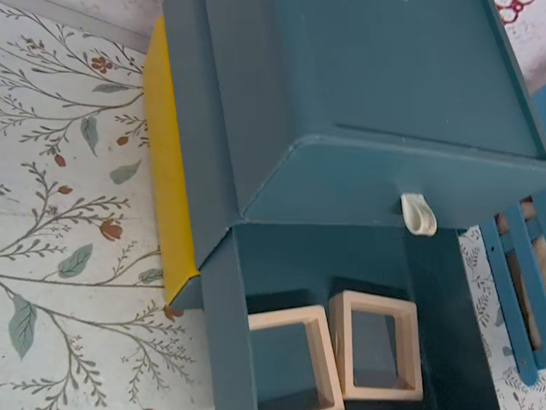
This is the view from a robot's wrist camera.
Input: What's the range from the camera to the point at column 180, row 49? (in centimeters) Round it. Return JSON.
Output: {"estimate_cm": 34}
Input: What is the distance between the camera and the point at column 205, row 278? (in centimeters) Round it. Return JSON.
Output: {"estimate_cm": 29}
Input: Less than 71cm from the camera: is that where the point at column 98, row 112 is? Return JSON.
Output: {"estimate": true}
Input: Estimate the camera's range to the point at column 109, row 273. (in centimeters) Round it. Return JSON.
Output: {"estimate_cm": 36}
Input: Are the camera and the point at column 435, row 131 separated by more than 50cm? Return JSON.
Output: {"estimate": false}
